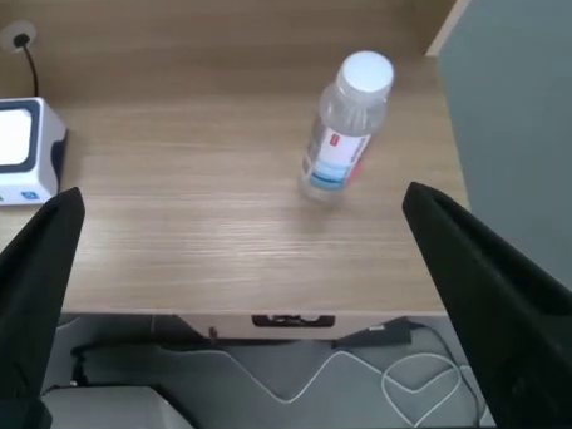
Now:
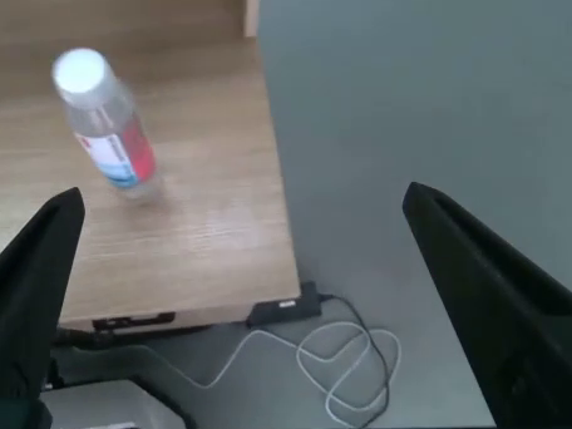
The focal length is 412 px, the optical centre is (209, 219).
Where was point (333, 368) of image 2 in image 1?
[419, 400]
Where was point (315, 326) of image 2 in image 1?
[403, 355]
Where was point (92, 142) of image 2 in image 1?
[343, 140]
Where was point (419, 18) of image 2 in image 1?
[527, 53]
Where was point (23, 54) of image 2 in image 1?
[206, 56]
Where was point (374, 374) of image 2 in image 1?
[464, 411]
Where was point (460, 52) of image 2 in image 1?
[571, 90]
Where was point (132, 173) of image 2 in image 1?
[346, 176]
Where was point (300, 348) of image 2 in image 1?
[385, 374]
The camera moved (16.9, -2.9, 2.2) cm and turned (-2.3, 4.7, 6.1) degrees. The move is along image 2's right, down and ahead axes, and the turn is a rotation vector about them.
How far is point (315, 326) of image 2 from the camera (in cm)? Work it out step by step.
Match in image 1: (403, 355)
Lens distortion: small
Without the rotation = (403, 355) rotated by (2.3, -4.7, -6.1) degrees = (373, 314)
Disparity in x = 373 - 315 = 58 px
Pixels from centre = 373 - 209 = 164 px
Depth = (focal length * move right - pixels from centre * move ahead) / disparity = (412 * 16.9 - 164 * 2.2) / 58 = (6962.8 - 360.8) / 58 = 6602 / 58 = 113.8 cm
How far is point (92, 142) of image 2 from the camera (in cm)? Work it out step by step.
Match in image 1: (343, 140)
Lens distortion: small
Without the rotation = (343, 140) rotated by (2.3, -4.7, -6.1) degrees = (298, 113)
Disparity in x = 298 - 92 = 206 px
Pixels from centre = 298 - 209 = 89 px
Depth = (focal length * move right - pixels from centre * move ahead) / disparity = (412 * 16.9 - 89 * 2.2) / 206 = (6962.8 - 195.8) / 206 = 6767 / 206 = 32.8 cm
